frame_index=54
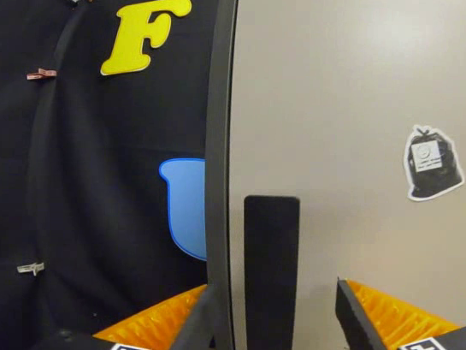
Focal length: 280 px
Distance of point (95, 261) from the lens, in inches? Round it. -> 17 inches
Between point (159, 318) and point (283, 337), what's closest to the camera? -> point (159, 318)
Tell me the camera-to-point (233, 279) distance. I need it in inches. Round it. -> 6 inches
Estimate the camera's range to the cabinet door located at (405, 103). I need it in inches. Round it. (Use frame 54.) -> 6 inches
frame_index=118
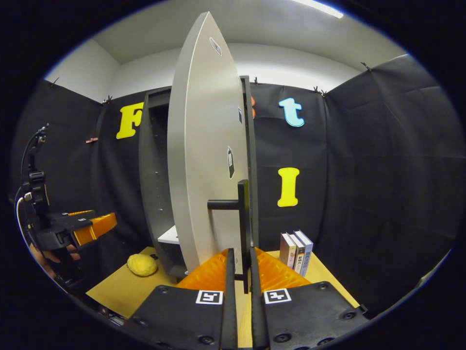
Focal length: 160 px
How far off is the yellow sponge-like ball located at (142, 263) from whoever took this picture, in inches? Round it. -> 10 inches
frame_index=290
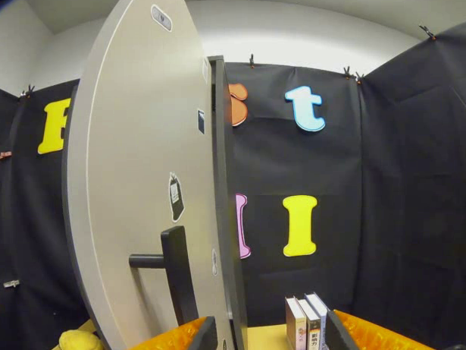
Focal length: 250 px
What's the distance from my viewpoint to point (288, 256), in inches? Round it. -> 19 inches
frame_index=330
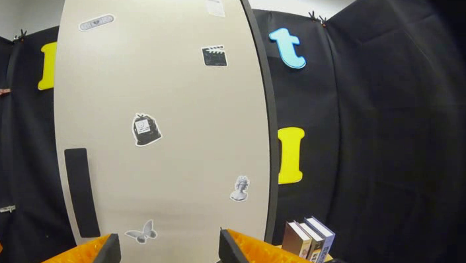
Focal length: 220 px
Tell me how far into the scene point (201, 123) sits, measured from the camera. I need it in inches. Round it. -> 7 inches
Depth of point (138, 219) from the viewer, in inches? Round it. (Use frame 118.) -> 19 inches
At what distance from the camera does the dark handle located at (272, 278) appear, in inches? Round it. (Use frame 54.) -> 6 inches
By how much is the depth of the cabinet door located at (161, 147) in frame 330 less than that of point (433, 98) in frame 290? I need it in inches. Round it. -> 6 inches
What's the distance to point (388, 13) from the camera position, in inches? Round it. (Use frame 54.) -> 5 inches
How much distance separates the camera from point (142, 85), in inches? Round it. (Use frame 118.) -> 20 inches
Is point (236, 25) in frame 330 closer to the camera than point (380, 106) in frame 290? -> yes
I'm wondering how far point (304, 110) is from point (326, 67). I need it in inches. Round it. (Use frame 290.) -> 9 inches
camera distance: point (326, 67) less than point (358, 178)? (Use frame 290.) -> no
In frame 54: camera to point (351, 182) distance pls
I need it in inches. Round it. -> 6 inches
